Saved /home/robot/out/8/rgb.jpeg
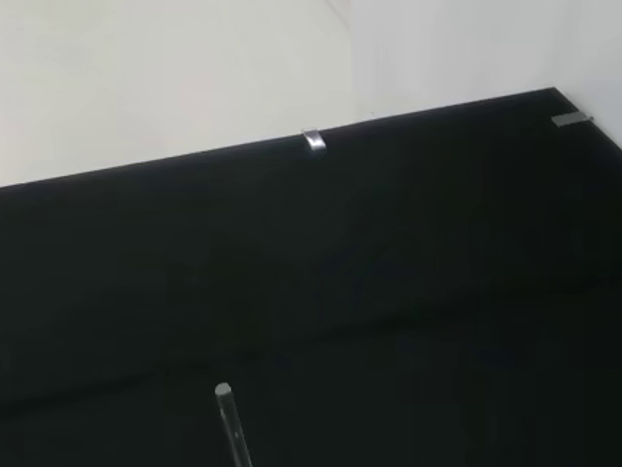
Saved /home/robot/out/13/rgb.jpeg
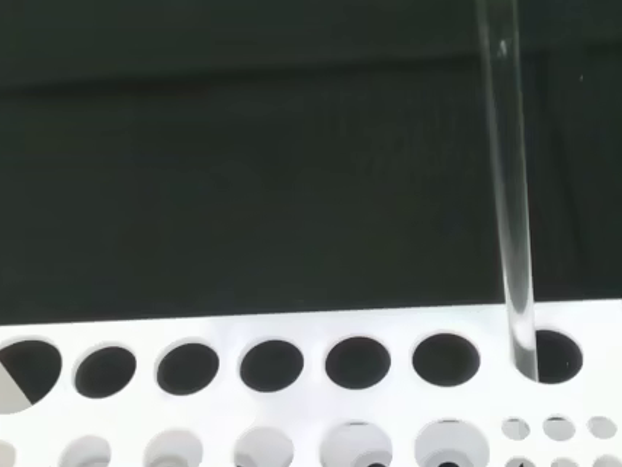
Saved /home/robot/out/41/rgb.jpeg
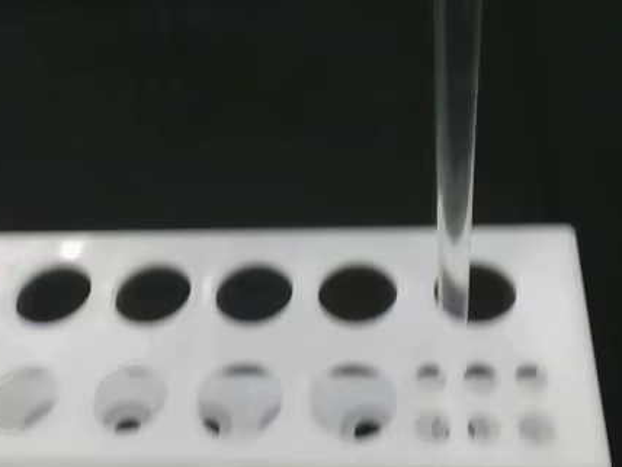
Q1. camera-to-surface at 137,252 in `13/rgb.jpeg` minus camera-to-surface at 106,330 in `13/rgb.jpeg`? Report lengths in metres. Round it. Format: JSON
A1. {"answer_m": 0.13}

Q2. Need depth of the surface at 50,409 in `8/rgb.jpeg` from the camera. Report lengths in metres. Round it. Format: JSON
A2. {"answer_m": 0.74}

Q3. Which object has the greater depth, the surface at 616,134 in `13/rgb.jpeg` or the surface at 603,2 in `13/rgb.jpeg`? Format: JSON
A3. {"answer": "surface at 603,2 in `13/rgb.jpeg`"}

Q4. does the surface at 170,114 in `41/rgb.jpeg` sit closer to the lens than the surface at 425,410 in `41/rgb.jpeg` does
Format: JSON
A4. {"answer": false}

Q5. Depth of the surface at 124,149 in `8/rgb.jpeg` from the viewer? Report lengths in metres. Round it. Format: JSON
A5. {"answer_m": 2.37}

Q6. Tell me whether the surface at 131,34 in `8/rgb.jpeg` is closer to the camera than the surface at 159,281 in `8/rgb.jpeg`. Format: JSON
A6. {"answer": false}

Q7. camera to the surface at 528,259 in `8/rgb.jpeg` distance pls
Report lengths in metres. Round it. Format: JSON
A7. {"answer_m": 0.87}

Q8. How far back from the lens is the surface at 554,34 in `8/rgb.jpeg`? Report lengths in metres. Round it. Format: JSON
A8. {"answer_m": 1.12}

